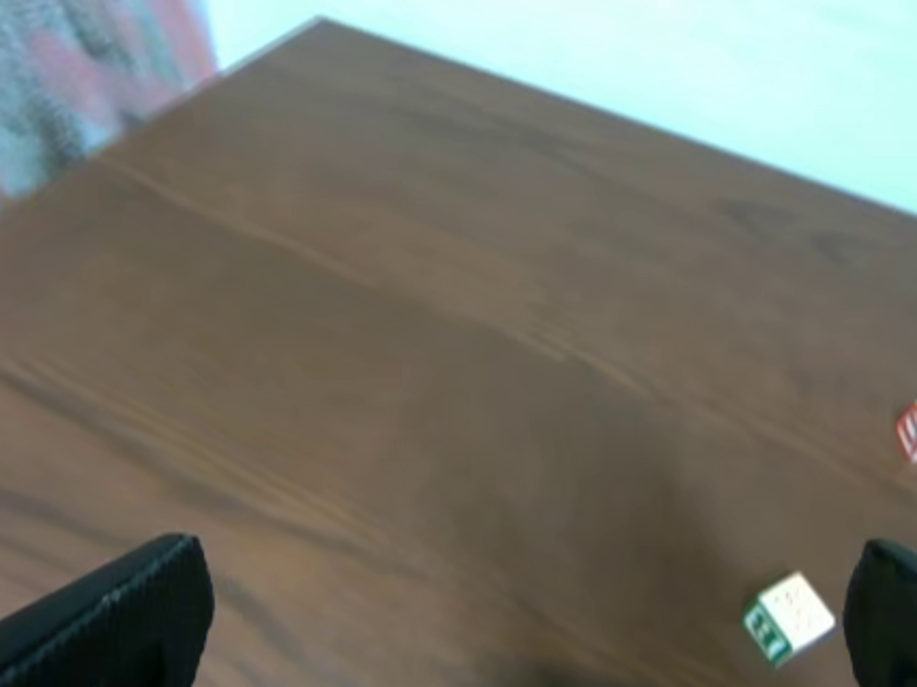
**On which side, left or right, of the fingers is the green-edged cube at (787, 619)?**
My answer: right.

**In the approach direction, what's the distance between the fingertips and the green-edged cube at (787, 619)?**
0.183 m from the fingertips.

